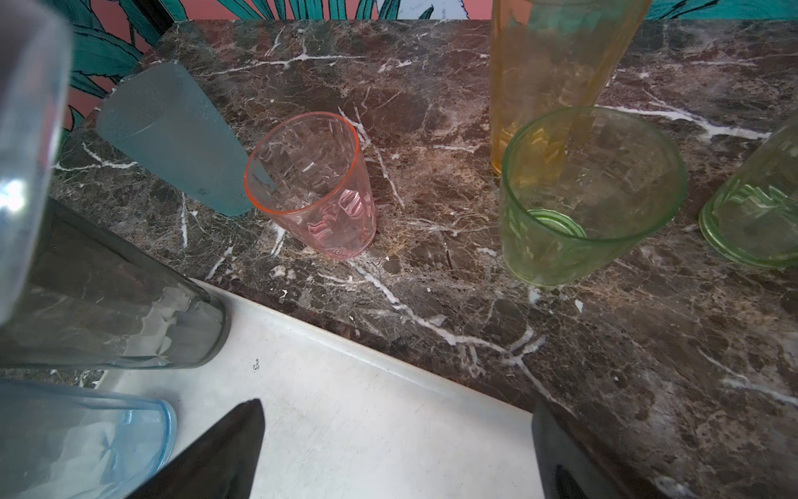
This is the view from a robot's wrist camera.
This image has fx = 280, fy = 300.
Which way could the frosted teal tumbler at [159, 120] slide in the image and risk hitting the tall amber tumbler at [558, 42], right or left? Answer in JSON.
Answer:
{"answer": "right"}
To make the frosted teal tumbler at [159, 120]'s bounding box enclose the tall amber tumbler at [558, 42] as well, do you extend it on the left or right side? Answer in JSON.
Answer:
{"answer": "right"}
